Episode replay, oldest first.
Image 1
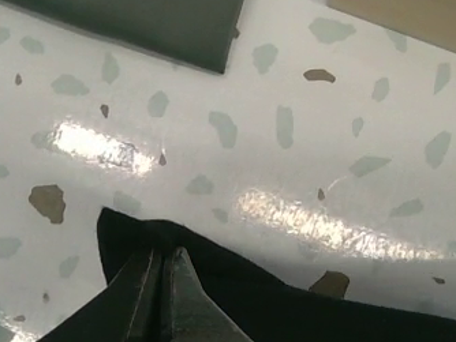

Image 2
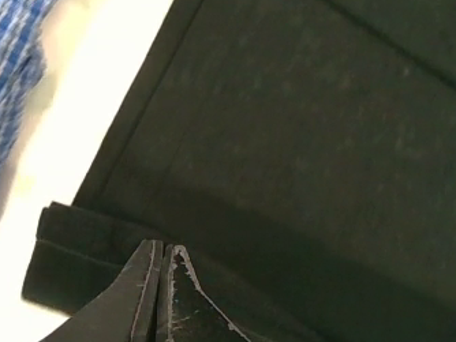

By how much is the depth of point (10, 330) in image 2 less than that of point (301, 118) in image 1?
3.7 centimetres
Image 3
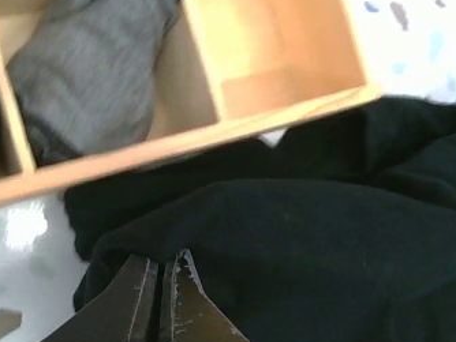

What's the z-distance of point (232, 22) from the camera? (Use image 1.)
22.8 centimetres
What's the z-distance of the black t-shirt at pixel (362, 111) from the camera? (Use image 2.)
21.7 centimetres
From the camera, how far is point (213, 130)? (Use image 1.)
23.9 centimetres
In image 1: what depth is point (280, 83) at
24.2 centimetres
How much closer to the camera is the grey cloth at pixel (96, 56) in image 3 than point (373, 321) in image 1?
3.1 centimetres
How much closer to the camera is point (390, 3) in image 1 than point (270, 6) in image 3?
5.1 centimetres
